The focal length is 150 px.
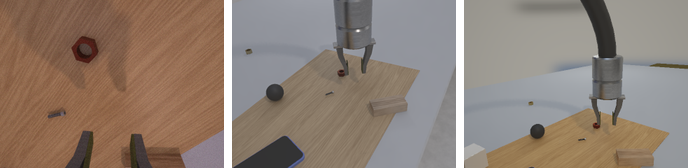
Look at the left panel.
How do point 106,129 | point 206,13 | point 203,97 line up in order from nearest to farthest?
point 206,13 < point 203,97 < point 106,129

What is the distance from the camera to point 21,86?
0.16 m

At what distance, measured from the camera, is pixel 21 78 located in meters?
0.15

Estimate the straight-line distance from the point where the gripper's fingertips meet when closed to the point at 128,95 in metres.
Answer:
0.05

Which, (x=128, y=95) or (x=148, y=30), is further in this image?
(x=128, y=95)

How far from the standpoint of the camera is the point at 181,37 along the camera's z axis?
125 mm

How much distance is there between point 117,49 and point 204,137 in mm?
149

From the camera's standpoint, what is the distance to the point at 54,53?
0.450 feet

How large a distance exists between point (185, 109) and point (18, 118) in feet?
0.63

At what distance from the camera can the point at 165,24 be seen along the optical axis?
4.76 inches

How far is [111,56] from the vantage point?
0.14 metres

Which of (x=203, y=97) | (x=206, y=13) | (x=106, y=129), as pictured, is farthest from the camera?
(x=106, y=129)

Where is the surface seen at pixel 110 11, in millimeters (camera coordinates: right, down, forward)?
(-1, -57, 118)

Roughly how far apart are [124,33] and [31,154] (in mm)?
206

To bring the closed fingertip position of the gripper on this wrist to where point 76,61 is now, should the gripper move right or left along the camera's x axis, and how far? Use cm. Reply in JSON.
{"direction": "left", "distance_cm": 3.4}

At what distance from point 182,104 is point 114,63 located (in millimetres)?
84

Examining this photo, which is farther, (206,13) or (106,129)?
(106,129)

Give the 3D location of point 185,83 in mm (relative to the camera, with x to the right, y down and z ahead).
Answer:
(72, 0, 145)

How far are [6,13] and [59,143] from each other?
0.15 metres

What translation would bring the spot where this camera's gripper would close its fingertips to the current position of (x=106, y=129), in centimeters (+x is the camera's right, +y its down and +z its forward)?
(-0.7, 1.0, 5.5)

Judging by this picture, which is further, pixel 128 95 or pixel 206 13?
pixel 128 95

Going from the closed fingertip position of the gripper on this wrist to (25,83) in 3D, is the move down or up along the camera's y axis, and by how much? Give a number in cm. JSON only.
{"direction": "up", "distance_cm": 4.6}

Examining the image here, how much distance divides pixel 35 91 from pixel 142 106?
11.6 centimetres

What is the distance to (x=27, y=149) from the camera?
0.20m

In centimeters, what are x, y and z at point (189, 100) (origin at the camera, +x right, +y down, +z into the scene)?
(8.0, 1.7, 15.4)

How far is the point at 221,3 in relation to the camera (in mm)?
112

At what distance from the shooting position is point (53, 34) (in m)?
0.13
